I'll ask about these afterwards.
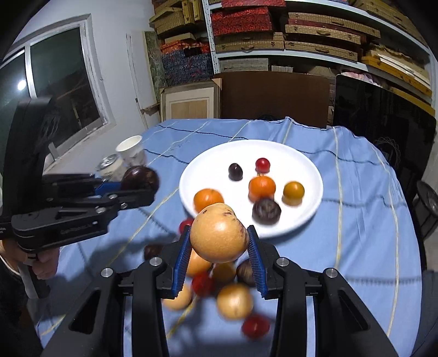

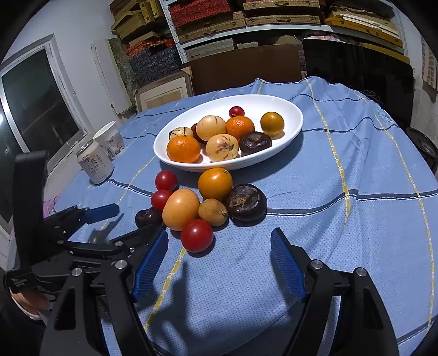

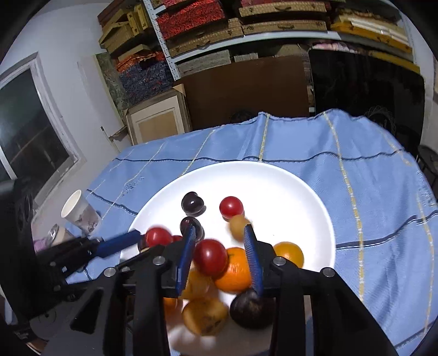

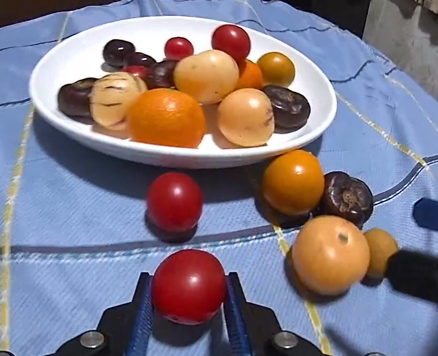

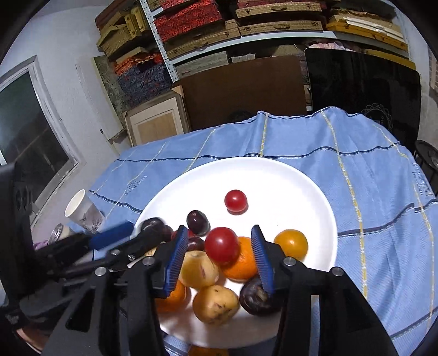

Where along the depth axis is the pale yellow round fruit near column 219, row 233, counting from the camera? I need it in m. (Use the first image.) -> ~0.096m.
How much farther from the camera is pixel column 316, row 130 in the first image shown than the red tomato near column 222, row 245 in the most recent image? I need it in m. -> 0.330m.
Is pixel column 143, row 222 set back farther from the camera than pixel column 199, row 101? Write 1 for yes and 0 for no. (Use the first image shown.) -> 0
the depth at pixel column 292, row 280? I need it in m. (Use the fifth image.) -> ~0.062m.
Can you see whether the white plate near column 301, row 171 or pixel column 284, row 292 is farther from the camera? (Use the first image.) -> The white plate near column 301, row 171.
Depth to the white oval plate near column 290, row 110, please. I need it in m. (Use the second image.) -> ~0.258m.
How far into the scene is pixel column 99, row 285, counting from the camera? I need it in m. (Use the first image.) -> ~0.050m.
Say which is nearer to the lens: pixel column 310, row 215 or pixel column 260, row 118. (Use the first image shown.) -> Pixel column 310, row 215.
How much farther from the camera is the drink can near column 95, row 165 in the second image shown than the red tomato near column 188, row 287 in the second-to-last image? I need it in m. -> 0.179m.
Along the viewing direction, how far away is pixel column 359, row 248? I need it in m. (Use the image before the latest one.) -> ~0.143m.
